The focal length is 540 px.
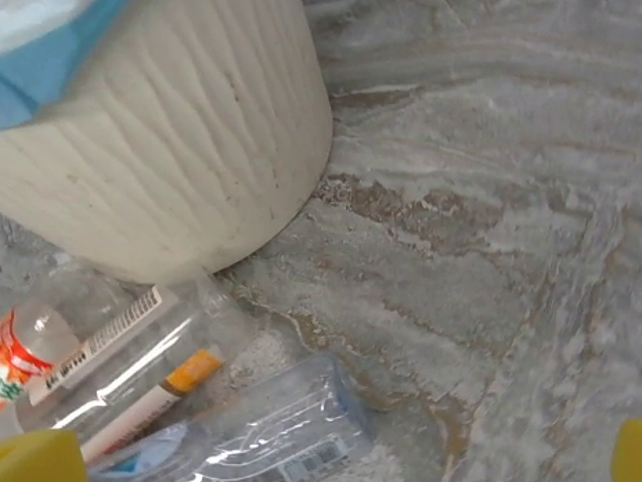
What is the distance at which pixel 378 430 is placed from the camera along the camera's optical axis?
0.280 m

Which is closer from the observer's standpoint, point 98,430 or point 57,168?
point 57,168

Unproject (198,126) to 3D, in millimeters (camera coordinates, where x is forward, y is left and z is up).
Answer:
(255, 57, 53)

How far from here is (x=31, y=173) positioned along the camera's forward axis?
0.795 feet

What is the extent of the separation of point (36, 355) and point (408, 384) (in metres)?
0.205

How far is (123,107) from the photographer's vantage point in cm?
22.3

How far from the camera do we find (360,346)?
0.305 m

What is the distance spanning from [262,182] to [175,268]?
0.081m

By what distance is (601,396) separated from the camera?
10.14 inches

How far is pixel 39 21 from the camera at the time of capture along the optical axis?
172mm

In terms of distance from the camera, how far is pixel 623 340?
0.267 meters

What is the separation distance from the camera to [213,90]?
249 mm

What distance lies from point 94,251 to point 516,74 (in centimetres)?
30.0

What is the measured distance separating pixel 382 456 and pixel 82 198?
196 millimetres

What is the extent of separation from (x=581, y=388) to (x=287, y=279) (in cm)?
17.7

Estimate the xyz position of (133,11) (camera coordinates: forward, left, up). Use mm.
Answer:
(196, 67, 82)

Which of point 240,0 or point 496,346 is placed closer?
point 240,0

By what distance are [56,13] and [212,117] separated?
0.304ft

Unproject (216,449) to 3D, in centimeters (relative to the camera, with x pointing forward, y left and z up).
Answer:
(24.9, 4.8, -9.6)

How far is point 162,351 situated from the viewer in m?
0.273

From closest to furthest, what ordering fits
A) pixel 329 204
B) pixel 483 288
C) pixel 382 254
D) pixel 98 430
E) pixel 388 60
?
pixel 98 430 < pixel 483 288 < pixel 382 254 < pixel 329 204 < pixel 388 60

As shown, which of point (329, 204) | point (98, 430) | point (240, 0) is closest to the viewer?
point (240, 0)
